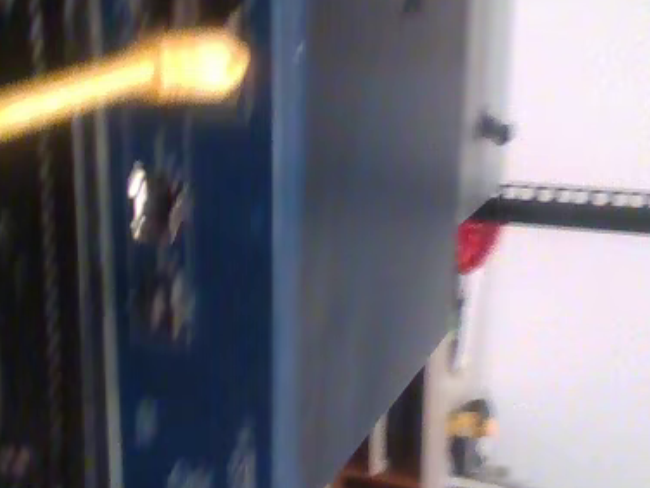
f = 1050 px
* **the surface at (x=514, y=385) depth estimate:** 4.4 ft
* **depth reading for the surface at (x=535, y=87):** 4.2 ft
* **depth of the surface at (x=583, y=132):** 4.2 ft
